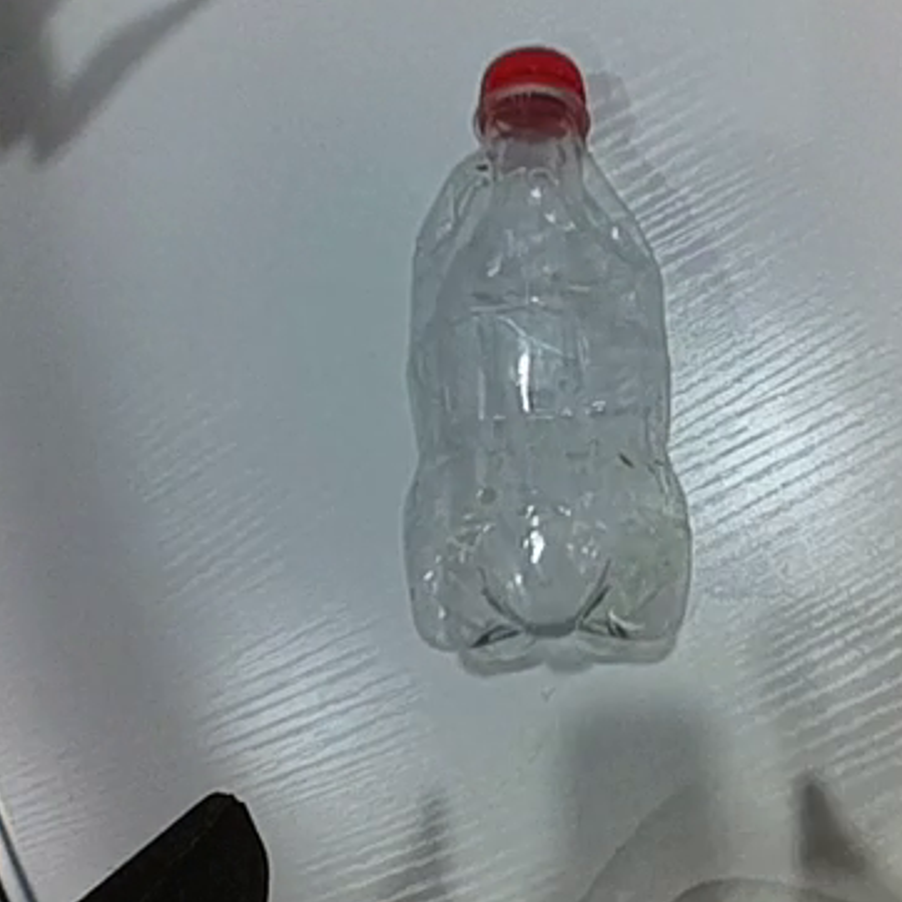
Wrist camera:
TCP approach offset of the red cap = 19.1 centimeters
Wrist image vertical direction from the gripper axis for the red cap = up
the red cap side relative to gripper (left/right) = left
